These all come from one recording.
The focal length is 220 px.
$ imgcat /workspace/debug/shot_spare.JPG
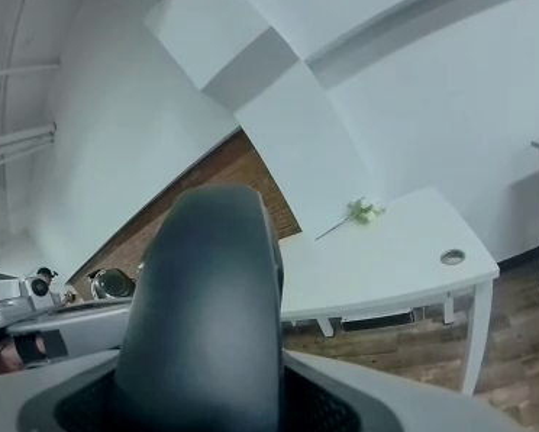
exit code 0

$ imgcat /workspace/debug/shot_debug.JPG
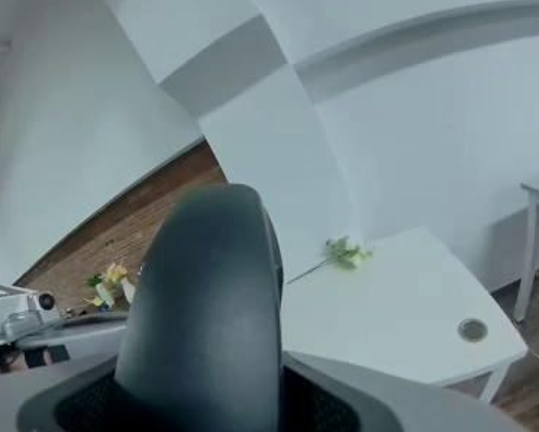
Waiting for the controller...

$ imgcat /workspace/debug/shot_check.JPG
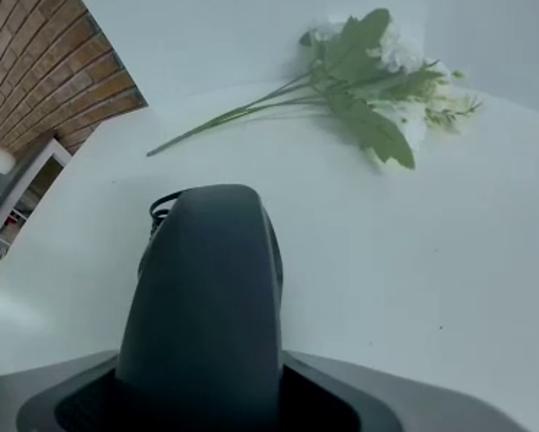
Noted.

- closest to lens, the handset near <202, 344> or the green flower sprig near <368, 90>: handset
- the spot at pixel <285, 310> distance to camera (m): 0.1
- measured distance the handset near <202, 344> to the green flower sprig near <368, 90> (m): 0.2
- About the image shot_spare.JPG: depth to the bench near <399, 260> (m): 0.6
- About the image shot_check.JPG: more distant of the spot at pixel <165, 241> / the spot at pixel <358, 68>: spot at pixel <358, 68>
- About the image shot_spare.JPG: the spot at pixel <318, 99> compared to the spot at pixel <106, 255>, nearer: spot at pixel <318, 99>
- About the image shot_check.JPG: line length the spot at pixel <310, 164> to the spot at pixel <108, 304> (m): 0.2
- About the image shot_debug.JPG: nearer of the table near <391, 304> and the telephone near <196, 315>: telephone
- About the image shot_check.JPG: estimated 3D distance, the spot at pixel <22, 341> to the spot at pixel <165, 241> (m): 0.2
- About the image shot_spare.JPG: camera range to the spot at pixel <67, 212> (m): 2.0
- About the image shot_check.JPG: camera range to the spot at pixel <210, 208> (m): 0.1
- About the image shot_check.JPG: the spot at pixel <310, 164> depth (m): 0.2
